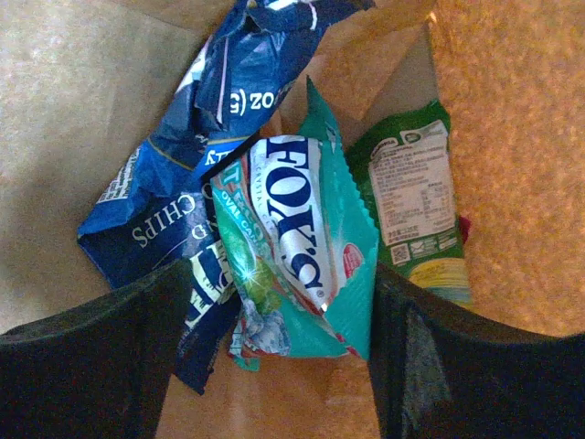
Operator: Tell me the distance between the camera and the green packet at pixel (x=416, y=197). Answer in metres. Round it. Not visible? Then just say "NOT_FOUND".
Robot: 0.24
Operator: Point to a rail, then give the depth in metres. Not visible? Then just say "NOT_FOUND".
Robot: NOT_FOUND
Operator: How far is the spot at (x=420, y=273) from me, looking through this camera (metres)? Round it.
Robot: 0.24
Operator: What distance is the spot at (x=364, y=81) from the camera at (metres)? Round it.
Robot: 0.24
